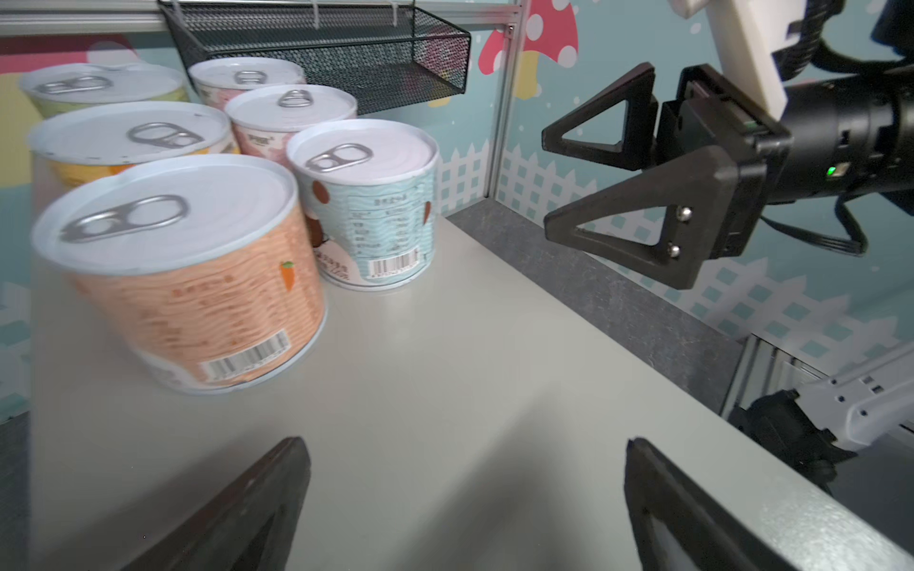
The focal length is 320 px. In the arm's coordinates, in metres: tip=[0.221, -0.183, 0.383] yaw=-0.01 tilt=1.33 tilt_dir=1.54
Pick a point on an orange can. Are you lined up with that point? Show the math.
Orange can: pixel (176, 241)
Going straight down, the gripper lands at: (454, 495)
Offset right in the image ≈ -0.095 m
Offset up in the image ≈ 0.048 m
Image right, in the arm's axes = (cos(yaw), sin(yaw)) = (cos(-0.01), sin(-0.01)) = (1.000, -0.010)
Image up, in the arm's axes = (-sin(yaw), cos(yaw)) = (0.010, 1.000)
Move = offset right * image right + offset up * image up = -0.095 * (1.000, -0.010) + 0.048 * (0.010, 1.000) = (-0.095, 0.049) m
New position = tip + move = (0.221, -0.183) + (-0.095, 0.049) = (0.126, -0.134) m
Length of the move = sqrt((-0.095)^2 + 0.049^2) = 0.107 m
Lined up (within 0.02 m)? 0.107 >= 0.02, so no
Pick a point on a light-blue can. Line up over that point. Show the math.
Light-blue can: pixel (363, 163)
Going straight down, the gripper lands at: (454, 495)
Offset right in the image ≈ -0.050 m
Offset up in the image ≈ 0.114 m
Image right, in the arm's axes = (cos(yaw), sin(yaw)) = (cos(-0.01), sin(-0.01)) = (1.000, -0.010)
Image up, in the arm's axes = (-sin(yaw), cos(yaw)) = (0.010, 1.000)
Move = offset right * image right + offset up * image up = -0.050 * (1.000, -0.010) + 0.114 * (0.010, 1.000) = (-0.049, 0.115) m
New position = tip + move = (0.221, -0.183) + (-0.049, 0.115) = (0.172, -0.068) m
Length of the move = sqrt((-0.049)^2 + 0.115^2) = 0.125 m
Lined up to begin with (within 0.02 m)? 0.125 >= 0.02, so no
